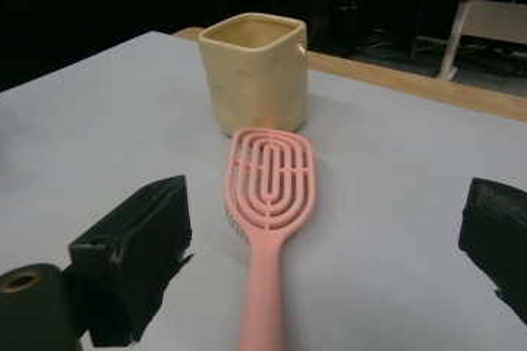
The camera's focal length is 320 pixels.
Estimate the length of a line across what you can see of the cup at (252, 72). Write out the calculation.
True size ≈ 9.6 cm
Opposite edges: (206, 76), (306, 69)
Size in the image = √((306 - 206)² + (76 - 69)²) = 100 px
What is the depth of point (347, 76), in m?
0.489
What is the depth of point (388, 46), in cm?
201.6
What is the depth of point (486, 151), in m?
0.320
